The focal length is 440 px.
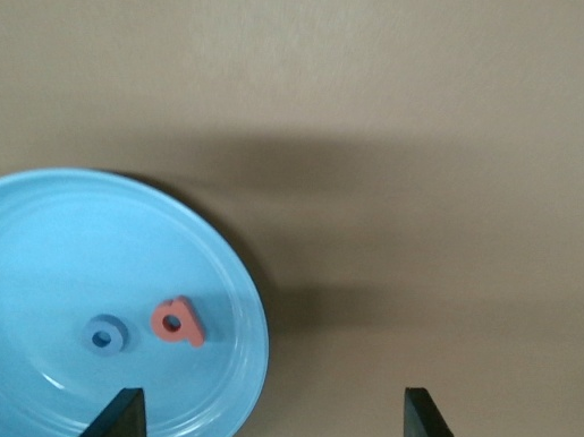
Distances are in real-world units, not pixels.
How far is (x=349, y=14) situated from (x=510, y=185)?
0.428 feet

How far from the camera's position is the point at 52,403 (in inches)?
10.72

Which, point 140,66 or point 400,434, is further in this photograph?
point 400,434

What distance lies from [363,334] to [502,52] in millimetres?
179

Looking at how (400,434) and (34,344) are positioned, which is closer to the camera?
(34,344)

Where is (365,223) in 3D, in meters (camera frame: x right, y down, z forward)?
(0.043, 0.003, 0.253)

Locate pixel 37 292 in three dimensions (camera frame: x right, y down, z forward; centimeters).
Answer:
(-14.7, 4.3, 25.5)

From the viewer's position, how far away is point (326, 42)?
0.226 m

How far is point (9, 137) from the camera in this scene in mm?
236

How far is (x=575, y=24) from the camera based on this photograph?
0.741 feet

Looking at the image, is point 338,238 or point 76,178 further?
point 338,238

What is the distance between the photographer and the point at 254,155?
0.792 feet

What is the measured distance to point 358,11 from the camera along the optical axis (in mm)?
223

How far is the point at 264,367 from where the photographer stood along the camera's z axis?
245mm

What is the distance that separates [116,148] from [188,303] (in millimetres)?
95

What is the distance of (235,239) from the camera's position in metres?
0.254

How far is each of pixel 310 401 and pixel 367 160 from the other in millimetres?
161

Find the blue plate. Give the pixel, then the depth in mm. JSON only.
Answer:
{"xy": [17, 260], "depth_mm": 249}
